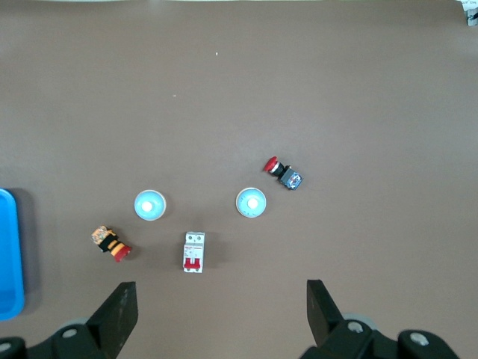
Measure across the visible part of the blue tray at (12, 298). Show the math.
Real span ≈ 24.0 cm
Edges: (11, 196), (11, 317)
Apparent span = 317 - 196 = 121 px
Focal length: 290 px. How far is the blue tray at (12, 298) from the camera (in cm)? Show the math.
Distance from the camera = focal length * real span / apparent span = 290 * 24.0 / 121 = 57.5 cm
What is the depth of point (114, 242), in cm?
58.4
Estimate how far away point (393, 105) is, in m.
0.644
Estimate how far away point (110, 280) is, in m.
0.610
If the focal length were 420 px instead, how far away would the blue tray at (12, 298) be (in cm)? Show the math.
Distance from the camera = focal length * real span / apparent span = 420 * 24.0 / 121 = 83.3 cm
